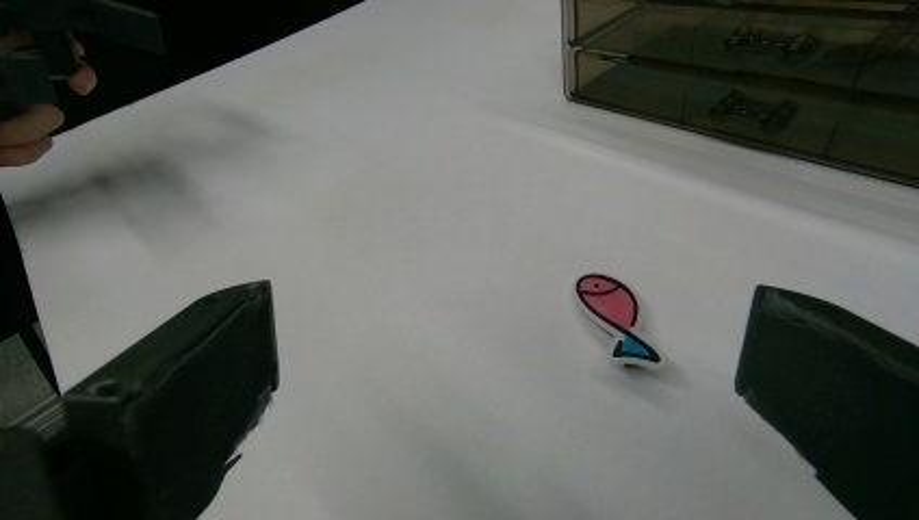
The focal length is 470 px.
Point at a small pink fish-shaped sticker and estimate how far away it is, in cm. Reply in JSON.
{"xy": [607, 297], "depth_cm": 18.7}
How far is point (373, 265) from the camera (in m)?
0.237
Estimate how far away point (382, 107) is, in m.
0.372
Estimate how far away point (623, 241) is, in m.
0.213
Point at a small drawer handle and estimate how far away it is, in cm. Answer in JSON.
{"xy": [774, 115], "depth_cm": 22.6}
